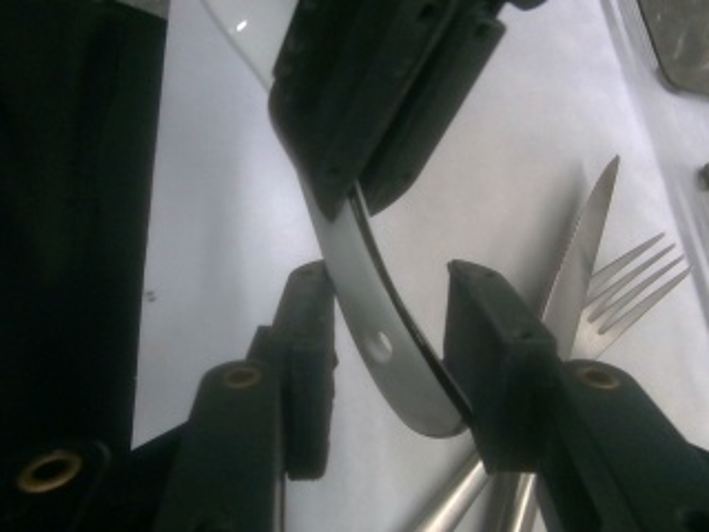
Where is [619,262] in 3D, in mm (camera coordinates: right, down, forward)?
(108, -1, 197)

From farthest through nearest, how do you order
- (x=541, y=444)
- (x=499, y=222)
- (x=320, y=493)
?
(x=499, y=222), (x=320, y=493), (x=541, y=444)

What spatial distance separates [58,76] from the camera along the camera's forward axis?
192 millimetres

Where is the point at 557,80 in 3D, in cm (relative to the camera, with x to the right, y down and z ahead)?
(9.4, -8.6, 22.3)

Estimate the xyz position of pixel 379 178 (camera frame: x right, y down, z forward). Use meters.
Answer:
(0.005, -0.016, 0.086)

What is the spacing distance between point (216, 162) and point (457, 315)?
0.10m

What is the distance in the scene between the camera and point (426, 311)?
15.8 centimetres

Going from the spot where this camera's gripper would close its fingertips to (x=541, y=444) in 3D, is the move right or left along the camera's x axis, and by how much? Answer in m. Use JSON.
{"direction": "right", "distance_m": 0.019}

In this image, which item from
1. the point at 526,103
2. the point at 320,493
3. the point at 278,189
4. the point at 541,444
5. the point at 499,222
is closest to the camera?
the point at 541,444

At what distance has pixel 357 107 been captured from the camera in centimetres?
7.3

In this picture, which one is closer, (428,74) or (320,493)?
(428,74)

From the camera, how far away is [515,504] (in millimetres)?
140

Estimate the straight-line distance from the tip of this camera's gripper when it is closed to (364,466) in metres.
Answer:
0.05

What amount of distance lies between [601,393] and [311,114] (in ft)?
0.20

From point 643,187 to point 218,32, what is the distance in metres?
0.19

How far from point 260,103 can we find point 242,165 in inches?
1.00

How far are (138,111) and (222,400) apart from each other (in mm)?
120

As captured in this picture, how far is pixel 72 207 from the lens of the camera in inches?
6.86

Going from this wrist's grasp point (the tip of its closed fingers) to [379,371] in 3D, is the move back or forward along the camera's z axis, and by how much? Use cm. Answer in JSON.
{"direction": "back", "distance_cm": 2.3}

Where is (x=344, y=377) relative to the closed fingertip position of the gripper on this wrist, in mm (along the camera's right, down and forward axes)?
(-10, 24, 28)

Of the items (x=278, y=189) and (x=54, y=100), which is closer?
(x=278, y=189)

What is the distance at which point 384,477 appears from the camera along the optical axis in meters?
0.14

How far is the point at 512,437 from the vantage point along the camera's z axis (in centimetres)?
6.9

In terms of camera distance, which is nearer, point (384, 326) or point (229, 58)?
point (384, 326)

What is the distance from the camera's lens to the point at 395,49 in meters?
0.07

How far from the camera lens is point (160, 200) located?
0.455ft
